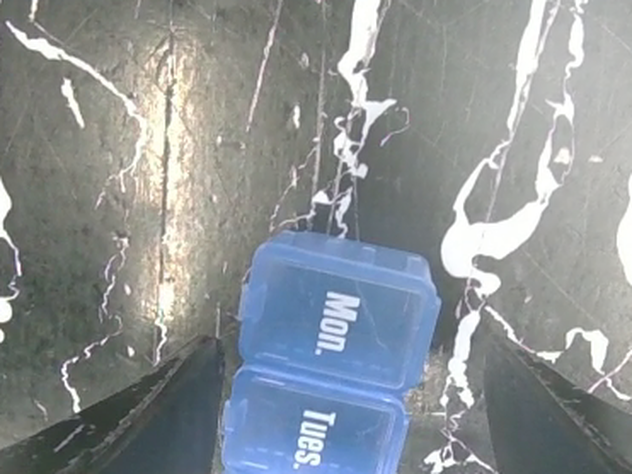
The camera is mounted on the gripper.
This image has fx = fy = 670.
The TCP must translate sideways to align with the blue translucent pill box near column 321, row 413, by 7 mm left.
